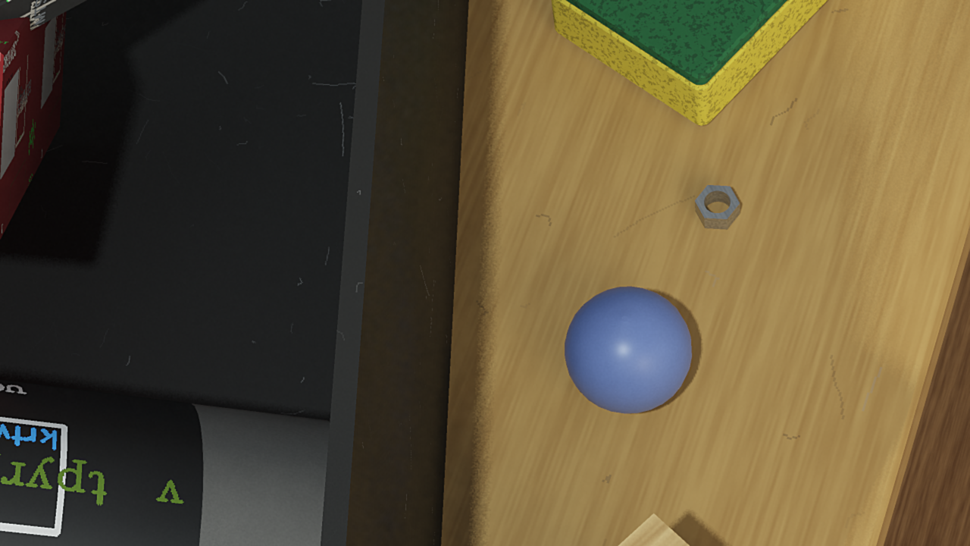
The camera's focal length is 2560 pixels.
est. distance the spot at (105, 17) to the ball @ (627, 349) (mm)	248
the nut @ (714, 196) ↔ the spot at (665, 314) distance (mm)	72
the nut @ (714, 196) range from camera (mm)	846
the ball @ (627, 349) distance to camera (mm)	781
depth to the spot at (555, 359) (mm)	825
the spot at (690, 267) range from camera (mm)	837
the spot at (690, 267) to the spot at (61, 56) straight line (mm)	224
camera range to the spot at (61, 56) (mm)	866
